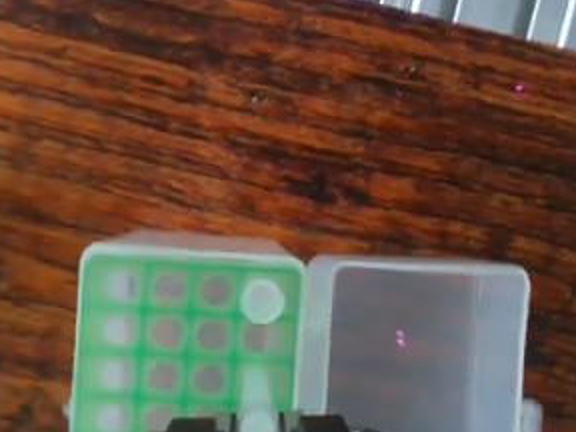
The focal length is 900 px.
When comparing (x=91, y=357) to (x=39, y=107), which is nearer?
(x=91, y=357)

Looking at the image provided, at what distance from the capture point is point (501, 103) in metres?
0.479

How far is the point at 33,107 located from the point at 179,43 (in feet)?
0.274

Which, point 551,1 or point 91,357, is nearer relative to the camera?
point 91,357

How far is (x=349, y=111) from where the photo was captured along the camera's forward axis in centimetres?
47.6

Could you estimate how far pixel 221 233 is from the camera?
47.9 cm

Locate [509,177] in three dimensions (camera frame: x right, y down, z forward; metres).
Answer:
(0.118, -0.021, 0.483)

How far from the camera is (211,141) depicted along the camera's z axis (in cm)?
47.5

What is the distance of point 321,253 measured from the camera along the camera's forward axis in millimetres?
481

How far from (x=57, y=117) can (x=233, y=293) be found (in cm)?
18.1

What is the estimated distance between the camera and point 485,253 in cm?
48.6

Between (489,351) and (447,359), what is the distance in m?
0.032

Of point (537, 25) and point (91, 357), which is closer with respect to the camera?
point (91, 357)

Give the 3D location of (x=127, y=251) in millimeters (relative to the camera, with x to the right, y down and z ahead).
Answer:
(-61, 13, 344)

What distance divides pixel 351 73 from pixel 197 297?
18.2cm

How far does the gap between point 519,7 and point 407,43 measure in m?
0.063

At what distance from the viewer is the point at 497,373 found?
43.0cm

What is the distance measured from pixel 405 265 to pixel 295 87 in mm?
109

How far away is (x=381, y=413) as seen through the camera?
47.5cm

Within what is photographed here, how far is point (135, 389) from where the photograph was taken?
34.6 centimetres

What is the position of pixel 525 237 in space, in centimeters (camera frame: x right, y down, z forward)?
(12.6, 1.1, 48.5)
